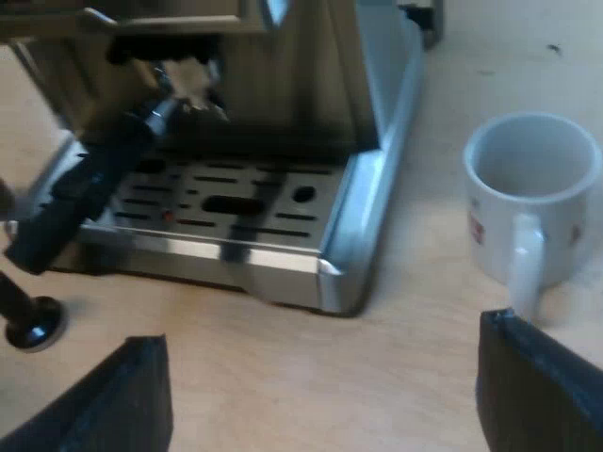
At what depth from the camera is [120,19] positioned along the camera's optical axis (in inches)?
11.93

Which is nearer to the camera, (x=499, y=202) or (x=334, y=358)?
(x=499, y=202)

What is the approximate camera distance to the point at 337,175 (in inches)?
17.95

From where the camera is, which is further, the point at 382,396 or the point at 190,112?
the point at 190,112

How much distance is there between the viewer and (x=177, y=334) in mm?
461

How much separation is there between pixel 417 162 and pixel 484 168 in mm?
121

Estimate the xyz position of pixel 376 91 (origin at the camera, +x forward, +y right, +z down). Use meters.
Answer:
(0.443, 0.051, -0.111)

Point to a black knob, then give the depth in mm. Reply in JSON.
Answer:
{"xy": [28, 319], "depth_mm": 474}

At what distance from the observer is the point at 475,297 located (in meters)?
0.425

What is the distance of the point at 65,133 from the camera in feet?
2.215

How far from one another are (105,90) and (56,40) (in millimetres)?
55

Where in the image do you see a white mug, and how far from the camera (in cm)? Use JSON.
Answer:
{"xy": [532, 188], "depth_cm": 43.2}

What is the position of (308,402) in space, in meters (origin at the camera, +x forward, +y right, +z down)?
(0.400, -0.001, 0.115)

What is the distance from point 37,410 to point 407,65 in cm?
42.6

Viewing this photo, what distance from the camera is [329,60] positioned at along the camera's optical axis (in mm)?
421

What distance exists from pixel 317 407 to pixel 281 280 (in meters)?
0.093

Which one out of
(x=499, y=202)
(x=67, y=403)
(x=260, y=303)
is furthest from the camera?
(x=260, y=303)

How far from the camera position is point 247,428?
0.397m

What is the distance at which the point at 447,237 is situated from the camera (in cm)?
46.4
